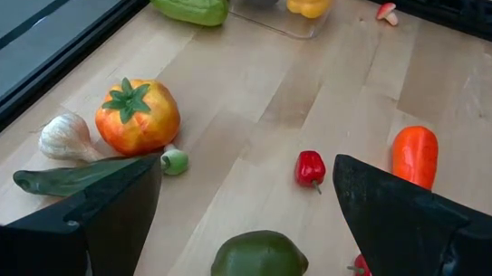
Is the x-value of the orange tomato seen at x=137, y=118 larger than that of the green fruit seen at x=258, y=253 in the image?
no
If the orange tomato seen at x=137, y=118 were shoved to the left across the picture, would it head toward the edge or the middle?
the edge
If the image were flipped only top to bottom, which side of the garlic bulb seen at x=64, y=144 would the green fruit seen at x=258, y=253 be on, right or left?
right
If you slide a card upward over the picture from the bottom, which of the garlic bulb or the green fruit seen at x=258, y=253 disappears sooner?
the green fruit
